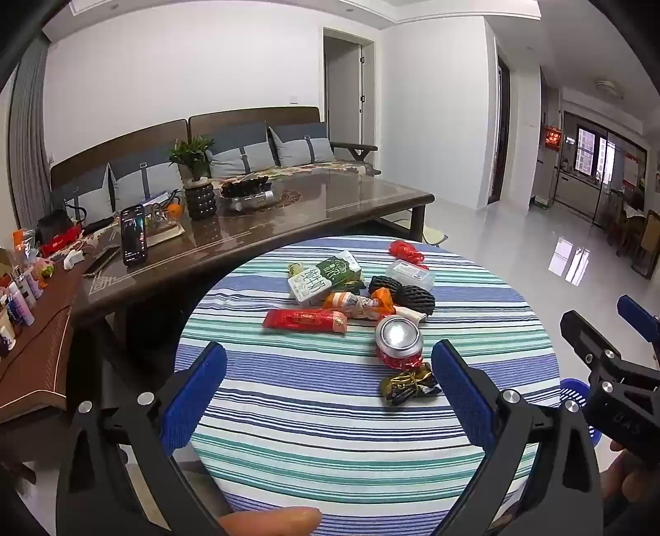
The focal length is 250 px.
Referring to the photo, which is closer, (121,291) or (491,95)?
(121,291)

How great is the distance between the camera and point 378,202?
2.878ft

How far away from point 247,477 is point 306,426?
94mm

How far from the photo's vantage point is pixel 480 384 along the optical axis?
7.1cm

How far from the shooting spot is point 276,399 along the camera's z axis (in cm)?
28.4

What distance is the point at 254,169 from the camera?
73.76 inches

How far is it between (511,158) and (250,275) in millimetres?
3872

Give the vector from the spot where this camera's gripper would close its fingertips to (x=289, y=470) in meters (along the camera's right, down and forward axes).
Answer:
(-0.042, 0.168, 0.074)

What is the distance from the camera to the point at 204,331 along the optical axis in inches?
14.99

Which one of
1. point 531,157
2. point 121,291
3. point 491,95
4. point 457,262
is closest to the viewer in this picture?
point 121,291

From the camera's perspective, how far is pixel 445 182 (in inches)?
96.77

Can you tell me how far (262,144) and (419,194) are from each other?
1524 millimetres

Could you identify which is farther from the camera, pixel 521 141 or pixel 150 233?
pixel 521 141

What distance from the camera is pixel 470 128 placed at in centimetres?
195.1

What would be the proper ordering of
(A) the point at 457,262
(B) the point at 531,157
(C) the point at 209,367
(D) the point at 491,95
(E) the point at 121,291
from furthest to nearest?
(B) the point at 531,157
(D) the point at 491,95
(A) the point at 457,262
(E) the point at 121,291
(C) the point at 209,367

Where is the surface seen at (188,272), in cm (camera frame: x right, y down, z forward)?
(-31.2, -0.7, 49.9)

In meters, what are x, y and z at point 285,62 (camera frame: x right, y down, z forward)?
(-0.432, -2.098, 1.796)

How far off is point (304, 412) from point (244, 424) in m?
0.075

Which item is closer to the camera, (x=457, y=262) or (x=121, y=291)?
(x=121, y=291)

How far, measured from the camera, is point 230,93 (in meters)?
1.681

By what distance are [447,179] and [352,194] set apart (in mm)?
2040

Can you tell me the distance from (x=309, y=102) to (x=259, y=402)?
2728 mm

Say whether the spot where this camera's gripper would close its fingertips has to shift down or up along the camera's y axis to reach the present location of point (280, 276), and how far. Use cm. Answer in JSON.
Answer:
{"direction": "up", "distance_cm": 3.4}

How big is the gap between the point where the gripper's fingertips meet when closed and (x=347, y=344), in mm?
247

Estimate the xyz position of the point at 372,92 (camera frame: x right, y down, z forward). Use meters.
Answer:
(0.546, -2.330, 2.555)

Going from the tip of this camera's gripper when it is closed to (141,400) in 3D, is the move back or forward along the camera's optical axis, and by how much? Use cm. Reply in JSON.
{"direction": "back", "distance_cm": 7.2}

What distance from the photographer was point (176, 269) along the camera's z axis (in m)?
0.500
